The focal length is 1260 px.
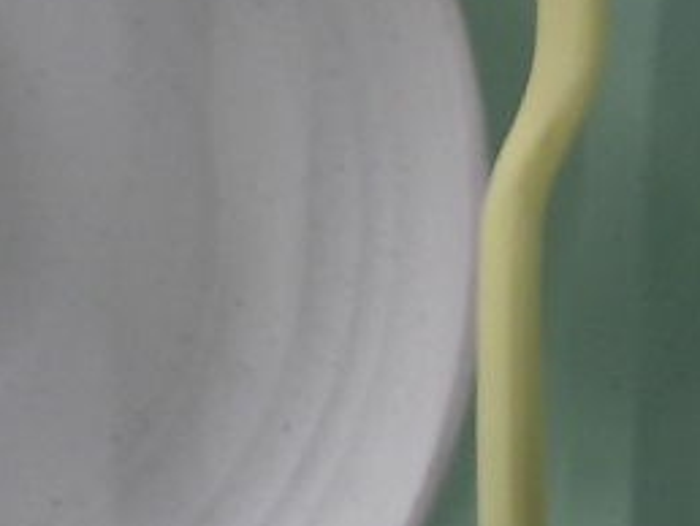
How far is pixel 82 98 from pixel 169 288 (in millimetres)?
32

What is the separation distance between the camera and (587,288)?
0.194 m

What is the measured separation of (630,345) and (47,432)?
9.1 cm

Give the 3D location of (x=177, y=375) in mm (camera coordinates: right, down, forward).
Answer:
(-26, 17, 196)

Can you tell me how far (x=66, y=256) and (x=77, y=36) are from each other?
34 mm

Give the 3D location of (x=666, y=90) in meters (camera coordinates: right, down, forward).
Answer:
(0.048, -0.026, 0.189)

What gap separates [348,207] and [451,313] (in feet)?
0.088

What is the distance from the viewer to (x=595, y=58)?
15.8 centimetres

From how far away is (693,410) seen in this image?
0.195m

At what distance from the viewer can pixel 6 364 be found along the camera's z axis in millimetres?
198

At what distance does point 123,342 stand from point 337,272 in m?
0.036

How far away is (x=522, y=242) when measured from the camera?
0.498 ft

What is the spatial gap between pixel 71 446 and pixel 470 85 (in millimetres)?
86

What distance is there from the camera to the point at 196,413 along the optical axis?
0.643 feet

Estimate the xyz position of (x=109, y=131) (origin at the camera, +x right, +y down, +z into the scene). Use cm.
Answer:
(-3.6, -2.0, 19.3)

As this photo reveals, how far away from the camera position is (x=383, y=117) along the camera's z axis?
0.587 ft

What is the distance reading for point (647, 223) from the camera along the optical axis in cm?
19.2

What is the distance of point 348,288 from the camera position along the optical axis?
0.615 ft
